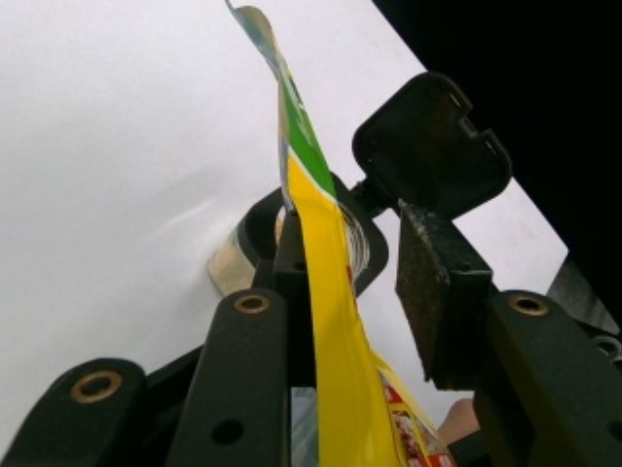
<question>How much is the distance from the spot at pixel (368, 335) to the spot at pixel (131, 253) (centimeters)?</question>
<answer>Approx. 17.9 cm.</answer>
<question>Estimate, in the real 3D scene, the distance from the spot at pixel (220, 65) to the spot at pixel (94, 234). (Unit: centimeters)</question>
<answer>Approx. 17.1 cm.</answer>
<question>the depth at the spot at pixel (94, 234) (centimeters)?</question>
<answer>Approx. 25.8 cm.</answer>
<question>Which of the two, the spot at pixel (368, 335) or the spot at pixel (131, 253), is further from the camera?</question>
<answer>The spot at pixel (368, 335).</answer>
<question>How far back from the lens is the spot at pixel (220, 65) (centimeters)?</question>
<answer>Approx. 34.2 cm.</answer>
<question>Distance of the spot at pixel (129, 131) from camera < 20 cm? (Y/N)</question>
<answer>N.</answer>
